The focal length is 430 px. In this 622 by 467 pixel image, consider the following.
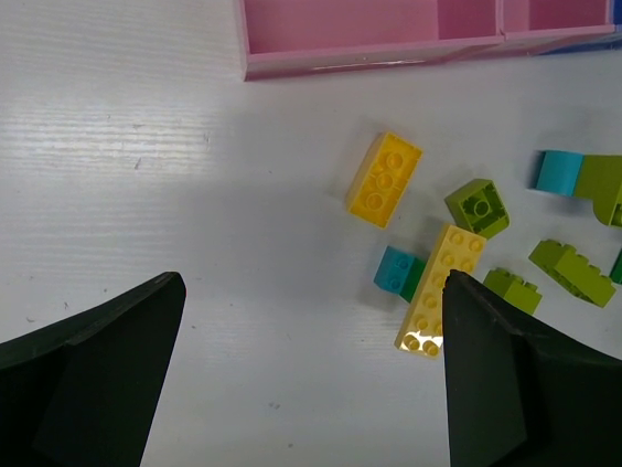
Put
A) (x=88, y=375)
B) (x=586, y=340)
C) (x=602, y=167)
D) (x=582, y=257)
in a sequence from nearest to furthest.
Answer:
(x=88, y=375)
(x=602, y=167)
(x=582, y=257)
(x=586, y=340)

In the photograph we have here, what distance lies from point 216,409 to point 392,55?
0.286 m

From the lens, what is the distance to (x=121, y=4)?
274 millimetres

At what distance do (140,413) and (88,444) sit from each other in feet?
0.087

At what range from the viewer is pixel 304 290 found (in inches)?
13.16

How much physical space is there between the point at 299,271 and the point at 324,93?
5.17 inches

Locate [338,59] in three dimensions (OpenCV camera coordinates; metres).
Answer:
(0.016, -0.101, 0.251)

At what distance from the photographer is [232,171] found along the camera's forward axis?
0.307 m

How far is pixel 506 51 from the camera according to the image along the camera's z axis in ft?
0.989

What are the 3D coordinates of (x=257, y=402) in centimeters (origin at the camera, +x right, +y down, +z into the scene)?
(-4.3, 13.5, 34.5)

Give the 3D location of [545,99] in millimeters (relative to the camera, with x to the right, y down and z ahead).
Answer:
(186, -106, 341)

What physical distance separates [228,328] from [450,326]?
223 mm

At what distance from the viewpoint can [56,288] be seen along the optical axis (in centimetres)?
30.0

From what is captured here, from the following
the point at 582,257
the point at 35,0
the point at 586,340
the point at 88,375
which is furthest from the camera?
the point at 586,340

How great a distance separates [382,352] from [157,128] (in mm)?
244

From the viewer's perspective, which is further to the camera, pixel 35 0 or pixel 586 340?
pixel 586 340

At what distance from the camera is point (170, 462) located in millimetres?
341

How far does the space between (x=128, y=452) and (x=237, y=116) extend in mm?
235

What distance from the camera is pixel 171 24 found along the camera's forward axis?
28.2 cm

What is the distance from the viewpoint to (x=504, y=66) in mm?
330

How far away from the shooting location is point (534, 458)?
0.075 meters

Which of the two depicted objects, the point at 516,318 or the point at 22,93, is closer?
the point at 516,318
